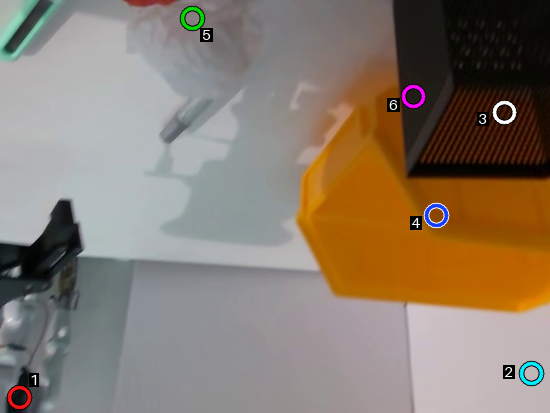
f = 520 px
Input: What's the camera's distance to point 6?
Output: approximately 251 millimetres
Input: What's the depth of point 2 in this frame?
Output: approximately 506 millimetres
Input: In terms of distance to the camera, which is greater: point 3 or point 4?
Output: point 4
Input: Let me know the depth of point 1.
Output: approximately 1686 millimetres
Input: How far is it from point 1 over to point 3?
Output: approximately 1830 millimetres
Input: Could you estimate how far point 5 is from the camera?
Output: approximately 270 millimetres
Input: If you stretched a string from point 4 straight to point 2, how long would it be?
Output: approximately 290 millimetres
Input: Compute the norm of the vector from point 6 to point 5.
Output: approximately 119 millimetres
